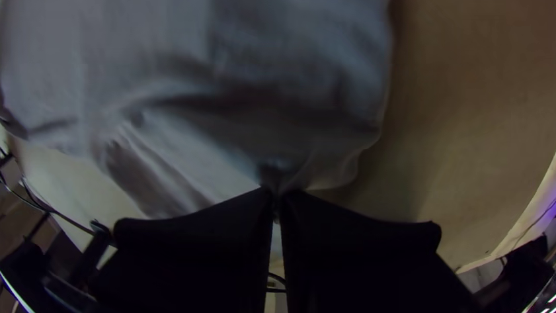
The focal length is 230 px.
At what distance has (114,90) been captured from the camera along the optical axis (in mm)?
114

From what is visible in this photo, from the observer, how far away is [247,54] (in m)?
0.096

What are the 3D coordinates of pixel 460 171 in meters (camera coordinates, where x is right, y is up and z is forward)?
(0.142, -0.017, 0.136)

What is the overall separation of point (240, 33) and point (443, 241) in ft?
0.887

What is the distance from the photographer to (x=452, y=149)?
125 mm

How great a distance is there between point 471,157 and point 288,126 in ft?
0.477

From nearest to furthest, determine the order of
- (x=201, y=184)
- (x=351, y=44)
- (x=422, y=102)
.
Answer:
(x=351, y=44), (x=422, y=102), (x=201, y=184)

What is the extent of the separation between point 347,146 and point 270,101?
0.150 feet

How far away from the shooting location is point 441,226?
0.173 m

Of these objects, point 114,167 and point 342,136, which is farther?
point 114,167

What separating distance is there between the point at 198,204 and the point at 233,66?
0.101 meters

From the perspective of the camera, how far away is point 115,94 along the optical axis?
0.115 metres

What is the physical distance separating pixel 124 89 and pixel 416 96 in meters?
0.175

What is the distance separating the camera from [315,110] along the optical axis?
0.355ft

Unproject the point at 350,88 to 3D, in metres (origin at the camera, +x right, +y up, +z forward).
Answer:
(0.034, 0.032, 0.100)

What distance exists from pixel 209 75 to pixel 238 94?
0.058ft

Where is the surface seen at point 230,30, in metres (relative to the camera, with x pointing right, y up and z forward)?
(-0.022, 0.057, 0.090)

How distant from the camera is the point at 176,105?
11.2 cm

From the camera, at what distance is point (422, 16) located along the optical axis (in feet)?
0.274

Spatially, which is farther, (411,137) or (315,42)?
(411,137)

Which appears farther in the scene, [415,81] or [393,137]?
[393,137]

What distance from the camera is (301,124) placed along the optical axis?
0.112 meters

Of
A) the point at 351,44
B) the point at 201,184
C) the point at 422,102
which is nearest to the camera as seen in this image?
the point at 351,44
